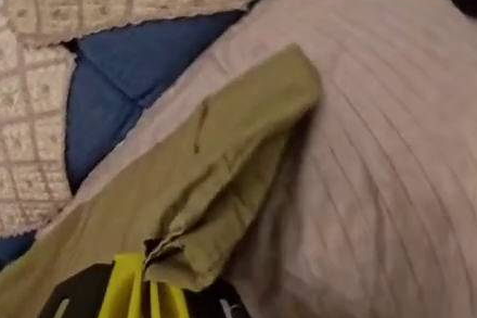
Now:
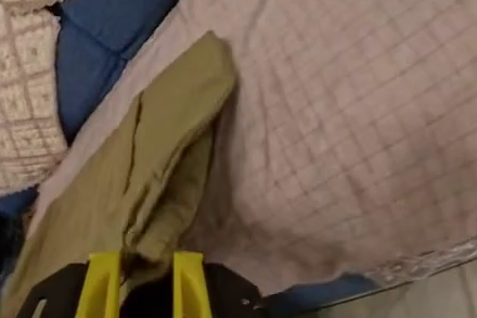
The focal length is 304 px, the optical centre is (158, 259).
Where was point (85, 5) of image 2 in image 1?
[105, 45]
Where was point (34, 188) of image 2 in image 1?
[30, 234]
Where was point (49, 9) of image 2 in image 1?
[66, 45]
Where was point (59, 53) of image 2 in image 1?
[71, 94]
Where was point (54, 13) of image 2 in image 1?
[71, 50]
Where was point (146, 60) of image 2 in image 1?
[171, 109]
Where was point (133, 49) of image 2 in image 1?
[152, 96]
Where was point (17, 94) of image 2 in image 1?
[23, 133]
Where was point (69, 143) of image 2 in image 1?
[73, 191]
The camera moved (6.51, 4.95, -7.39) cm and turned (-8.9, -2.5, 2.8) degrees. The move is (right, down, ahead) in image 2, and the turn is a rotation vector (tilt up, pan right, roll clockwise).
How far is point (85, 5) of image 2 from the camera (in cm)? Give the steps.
Same point in image 1: (105, 45)
Lens distortion: too large to triangulate
Estimated depth ~ 68.5 cm
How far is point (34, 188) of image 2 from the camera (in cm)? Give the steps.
Same point in image 1: (30, 234)
Lens distortion: too large to triangulate
Estimated depth ~ 134.2 cm
